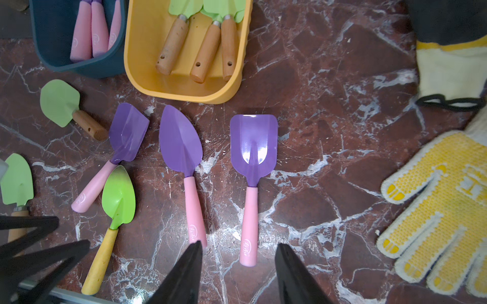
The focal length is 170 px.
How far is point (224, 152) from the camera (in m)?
0.279
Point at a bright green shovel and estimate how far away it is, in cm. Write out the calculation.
Pixel: (119, 194)
Endpoints: (100, 285), (125, 170)
Size in pixels = sqrt((125 - 100)**2 + (285 - 170)**2) = 118 px
Actual size ~ 19.7 cm
Distance = focal length * actual size / size in pixels = 170 * 19.7 / 118 = 28.4 cm
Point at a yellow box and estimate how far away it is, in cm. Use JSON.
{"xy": [149, 21], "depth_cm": 25.7}
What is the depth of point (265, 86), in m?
0.263
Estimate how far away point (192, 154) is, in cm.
28.5
